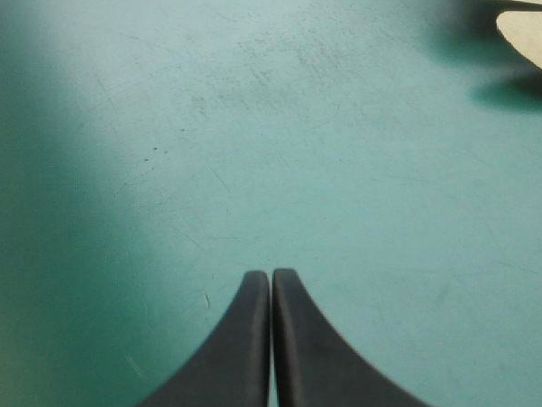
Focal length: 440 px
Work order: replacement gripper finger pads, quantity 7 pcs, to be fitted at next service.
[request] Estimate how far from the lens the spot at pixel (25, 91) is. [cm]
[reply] Roughly 43.1 cm from the viewpoint.
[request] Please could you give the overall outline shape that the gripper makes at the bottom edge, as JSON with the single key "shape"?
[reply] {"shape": "triangular"}
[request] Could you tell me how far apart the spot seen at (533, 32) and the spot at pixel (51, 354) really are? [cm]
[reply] Roughly 43.1 cm.
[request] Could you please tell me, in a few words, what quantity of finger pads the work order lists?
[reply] 7 pcs
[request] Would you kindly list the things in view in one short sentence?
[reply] A dark two-fingered gripper, a scratched green surface and part of a pale beige object are in view.
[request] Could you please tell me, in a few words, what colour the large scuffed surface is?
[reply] Teal green
